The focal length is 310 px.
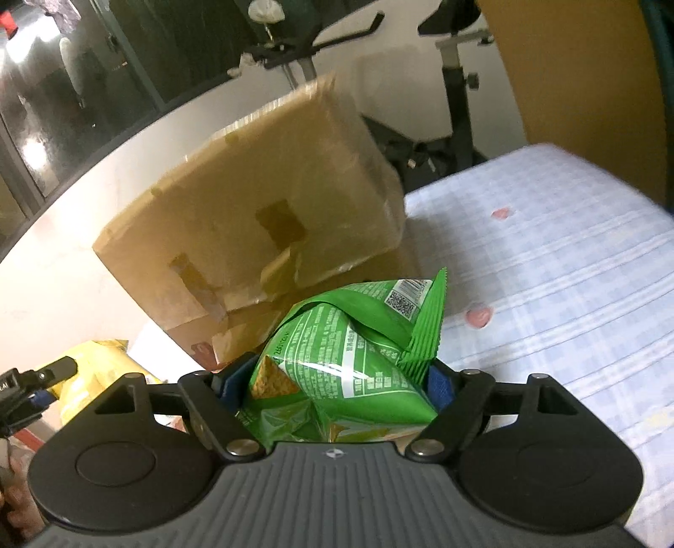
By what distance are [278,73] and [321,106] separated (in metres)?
1.53

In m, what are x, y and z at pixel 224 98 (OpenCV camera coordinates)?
(-0.497, -0.831, 1.195)

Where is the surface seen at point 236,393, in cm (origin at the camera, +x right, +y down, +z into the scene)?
(-3.5, 4.0, 10.3)

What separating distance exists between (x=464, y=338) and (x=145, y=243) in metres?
0.30

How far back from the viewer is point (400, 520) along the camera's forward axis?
0.04 meters

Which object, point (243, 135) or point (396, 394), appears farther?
point (243, 135)

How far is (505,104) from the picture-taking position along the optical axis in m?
0.85

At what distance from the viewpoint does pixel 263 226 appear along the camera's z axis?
0.758 feet

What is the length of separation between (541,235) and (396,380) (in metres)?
0.28

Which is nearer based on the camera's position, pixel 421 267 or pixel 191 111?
pixel 421 267

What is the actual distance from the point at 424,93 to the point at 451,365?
3.877 ft

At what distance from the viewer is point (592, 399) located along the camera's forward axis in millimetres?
144

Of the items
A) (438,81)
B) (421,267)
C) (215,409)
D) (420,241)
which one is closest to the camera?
(215,409)

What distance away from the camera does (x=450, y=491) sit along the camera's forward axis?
0.04m

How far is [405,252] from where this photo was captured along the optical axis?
0.812ft

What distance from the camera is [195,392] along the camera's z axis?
3.16 inches

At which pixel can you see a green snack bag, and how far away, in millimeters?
[350, 358], 103 millimeters

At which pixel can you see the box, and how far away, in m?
(261, 236), 0.237 m

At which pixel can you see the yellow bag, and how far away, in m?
(92, 371), 0.213 m

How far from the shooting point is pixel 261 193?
21.3 cm
